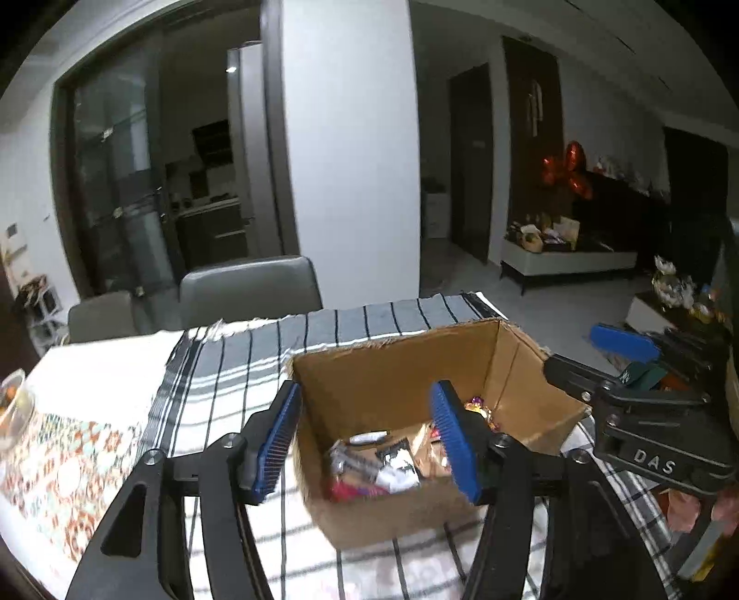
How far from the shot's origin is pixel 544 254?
6.329ft

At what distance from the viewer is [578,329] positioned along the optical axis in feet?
5.452

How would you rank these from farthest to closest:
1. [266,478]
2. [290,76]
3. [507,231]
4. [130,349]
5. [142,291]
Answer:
[507,231]
[142,291]
[290,76]
[130,349]
[266,478]

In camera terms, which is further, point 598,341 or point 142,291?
point 142,291

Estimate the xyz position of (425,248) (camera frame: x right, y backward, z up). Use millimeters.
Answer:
(678, -3172, 757)

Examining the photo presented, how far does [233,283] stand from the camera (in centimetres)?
63.5

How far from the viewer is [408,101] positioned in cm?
102.0

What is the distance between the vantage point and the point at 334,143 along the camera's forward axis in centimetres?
108.5

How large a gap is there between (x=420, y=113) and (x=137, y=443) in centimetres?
393.6

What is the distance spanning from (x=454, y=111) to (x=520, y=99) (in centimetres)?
114.2

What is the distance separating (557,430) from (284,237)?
1.317m

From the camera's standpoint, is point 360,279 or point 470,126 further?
point 470,126

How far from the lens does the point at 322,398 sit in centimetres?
28.5

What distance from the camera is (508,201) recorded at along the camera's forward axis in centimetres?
211.0

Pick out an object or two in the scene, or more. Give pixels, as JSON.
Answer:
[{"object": "bowl", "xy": [12, 406]}]

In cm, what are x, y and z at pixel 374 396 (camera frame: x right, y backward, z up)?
(0.9, -30.0, -8.9)

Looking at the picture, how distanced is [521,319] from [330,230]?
4.739 ft

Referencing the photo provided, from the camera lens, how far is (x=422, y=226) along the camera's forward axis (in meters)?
3.393
